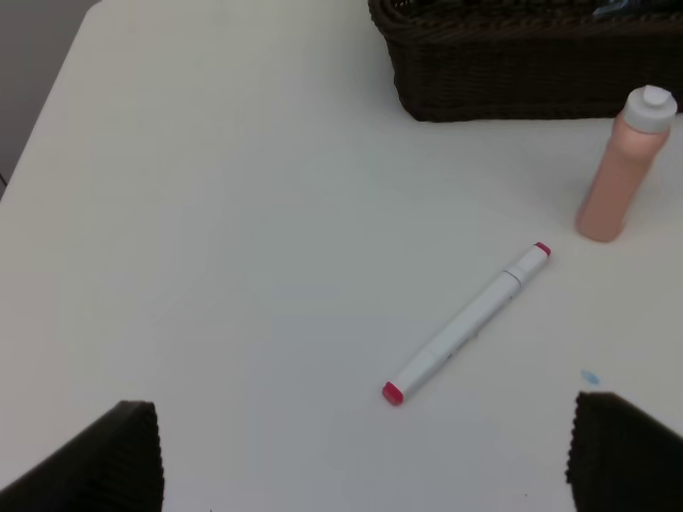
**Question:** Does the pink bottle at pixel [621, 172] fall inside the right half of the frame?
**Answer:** yes

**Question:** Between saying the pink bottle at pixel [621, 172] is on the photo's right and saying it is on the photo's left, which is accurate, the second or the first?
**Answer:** the first

